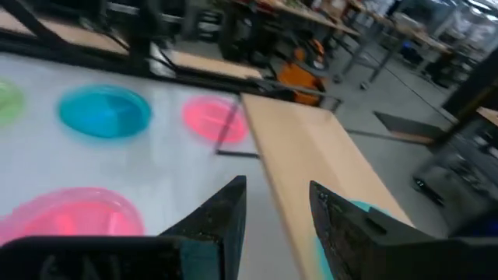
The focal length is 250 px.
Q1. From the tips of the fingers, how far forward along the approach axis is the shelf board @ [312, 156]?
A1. ~0.239 metres

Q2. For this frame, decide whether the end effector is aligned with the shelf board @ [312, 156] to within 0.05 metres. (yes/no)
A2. No

